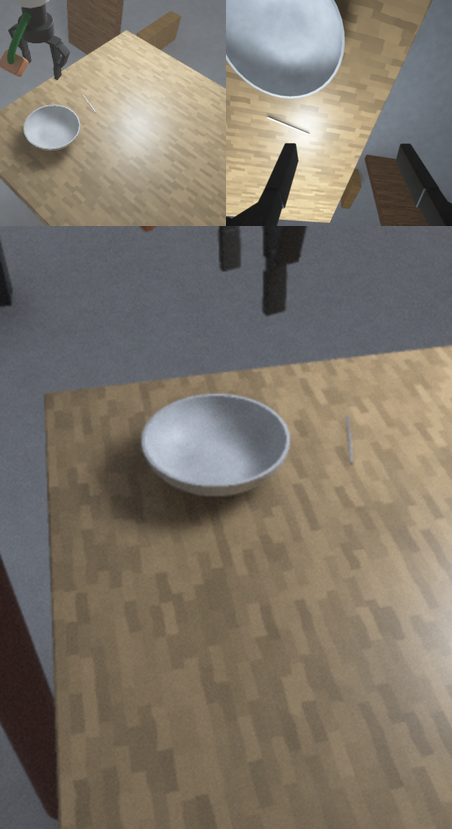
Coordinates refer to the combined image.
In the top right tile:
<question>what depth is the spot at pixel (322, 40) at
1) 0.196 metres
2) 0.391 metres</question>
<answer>1) 0.196 metres</answer>
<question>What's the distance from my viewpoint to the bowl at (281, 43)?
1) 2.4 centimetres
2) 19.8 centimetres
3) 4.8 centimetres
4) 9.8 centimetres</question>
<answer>2) 19.8 centimetres</answer>
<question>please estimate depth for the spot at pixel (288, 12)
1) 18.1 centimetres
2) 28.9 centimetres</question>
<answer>1) 18.1 centimetres</answer>
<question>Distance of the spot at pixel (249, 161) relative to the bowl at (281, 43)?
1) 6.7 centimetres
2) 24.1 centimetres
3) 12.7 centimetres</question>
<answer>2) 24.1 centimetres</answer>
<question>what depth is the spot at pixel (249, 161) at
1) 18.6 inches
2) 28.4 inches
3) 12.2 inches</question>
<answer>3) 12.2 inches</answer>
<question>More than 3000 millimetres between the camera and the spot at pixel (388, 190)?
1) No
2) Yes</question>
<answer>1) No</answer>
